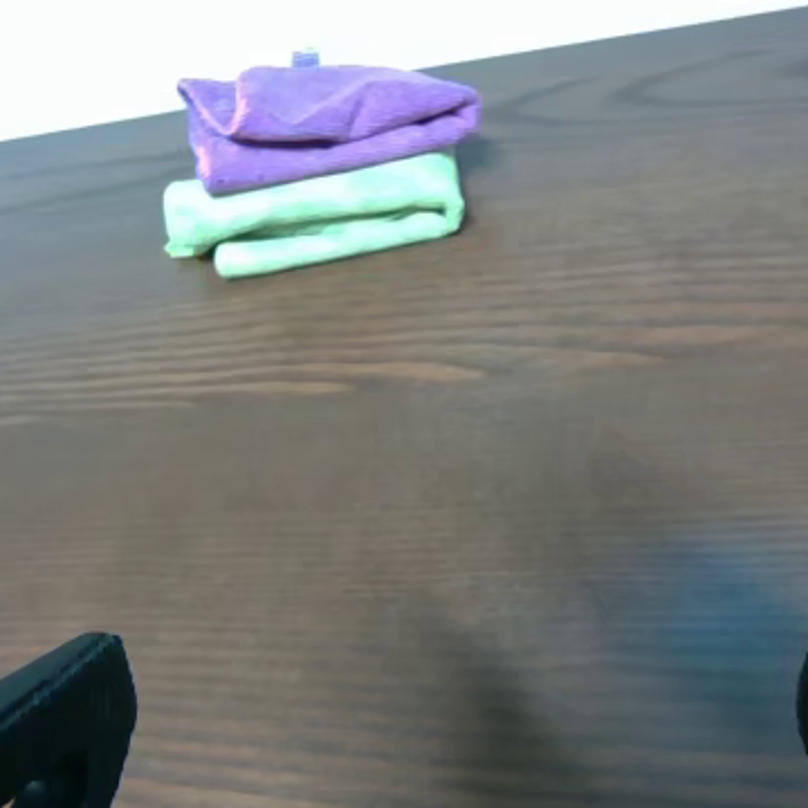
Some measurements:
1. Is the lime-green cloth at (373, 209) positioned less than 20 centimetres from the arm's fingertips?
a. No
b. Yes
a. No
